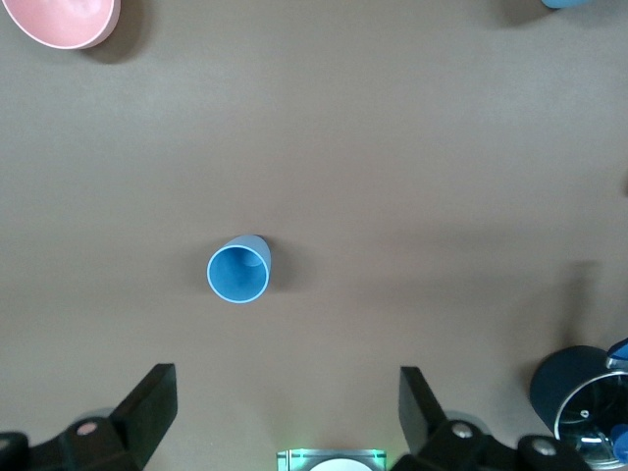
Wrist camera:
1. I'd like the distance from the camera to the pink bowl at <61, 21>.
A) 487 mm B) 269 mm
A) 487 mm
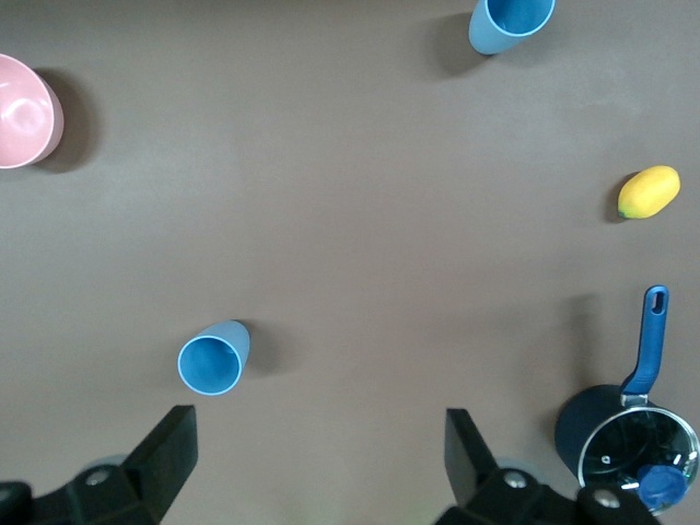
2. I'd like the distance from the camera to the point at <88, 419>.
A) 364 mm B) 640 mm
B) 640 mm
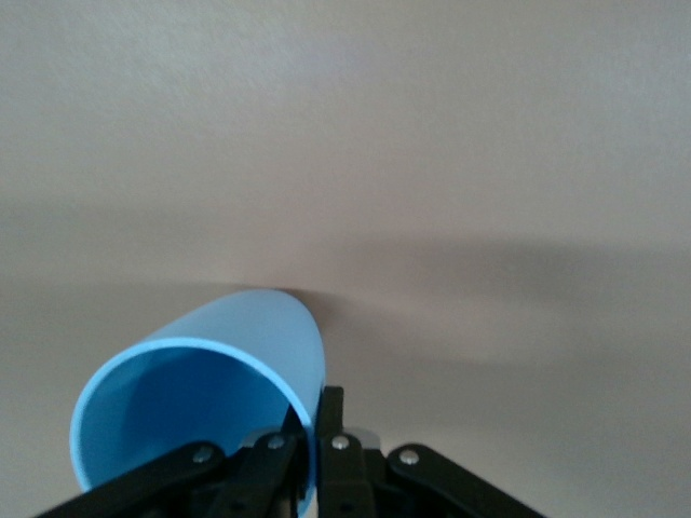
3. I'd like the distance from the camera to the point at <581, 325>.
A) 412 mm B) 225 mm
B) 225 mm
